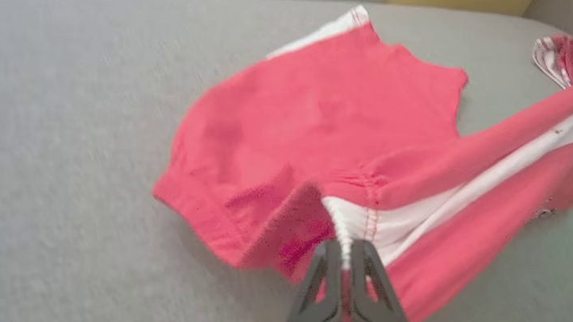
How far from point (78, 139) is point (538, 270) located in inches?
12.77

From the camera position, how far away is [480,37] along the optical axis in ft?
1.655

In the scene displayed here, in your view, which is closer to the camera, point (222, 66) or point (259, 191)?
point (259, 191)

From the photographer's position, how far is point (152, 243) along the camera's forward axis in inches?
8.71

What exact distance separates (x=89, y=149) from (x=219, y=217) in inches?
4.41

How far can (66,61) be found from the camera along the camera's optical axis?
0.318 metres

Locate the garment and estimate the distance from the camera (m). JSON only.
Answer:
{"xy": [312, 113], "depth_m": 0.294}

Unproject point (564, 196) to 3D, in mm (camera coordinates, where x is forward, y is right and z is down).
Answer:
(276, 214, 25)

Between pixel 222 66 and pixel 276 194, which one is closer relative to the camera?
pixel 276 194

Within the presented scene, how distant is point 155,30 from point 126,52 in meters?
0.047

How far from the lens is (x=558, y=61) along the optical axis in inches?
18.12

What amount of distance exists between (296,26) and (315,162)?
0.217 m

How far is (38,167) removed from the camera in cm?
24.4

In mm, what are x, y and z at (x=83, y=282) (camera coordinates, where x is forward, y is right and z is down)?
(202, -100, 61)

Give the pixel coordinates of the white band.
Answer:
[344, 252]

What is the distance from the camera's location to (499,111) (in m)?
0.375

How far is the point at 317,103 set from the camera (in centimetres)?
30.5

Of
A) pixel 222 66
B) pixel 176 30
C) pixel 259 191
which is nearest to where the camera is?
pixel 259 191

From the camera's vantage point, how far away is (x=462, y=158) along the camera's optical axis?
153 millimetres
